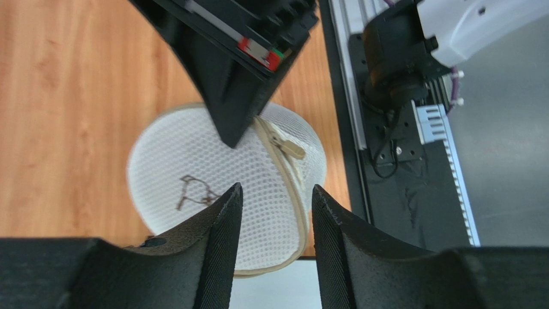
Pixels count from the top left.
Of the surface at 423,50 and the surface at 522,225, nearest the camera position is the surface at 423,50.
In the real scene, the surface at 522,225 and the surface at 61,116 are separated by 66.0 cm, point to point.
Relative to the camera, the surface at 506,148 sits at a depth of 37.8 cm.
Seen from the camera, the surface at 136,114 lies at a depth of 40.8 cm.
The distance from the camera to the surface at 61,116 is 41.1 cm.
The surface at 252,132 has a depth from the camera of 19.5 cm.
